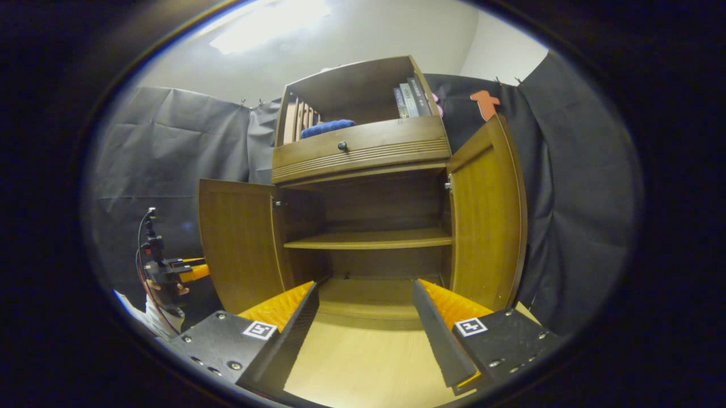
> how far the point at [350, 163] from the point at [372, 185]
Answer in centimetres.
36.1 centimetres
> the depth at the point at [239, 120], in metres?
0.821 metres
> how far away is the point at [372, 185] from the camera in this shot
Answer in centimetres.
83.2 centimetres
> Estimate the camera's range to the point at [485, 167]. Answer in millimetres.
216 millimetres
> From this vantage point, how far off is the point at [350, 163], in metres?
0.479 metres
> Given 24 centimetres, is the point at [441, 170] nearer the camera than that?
nope
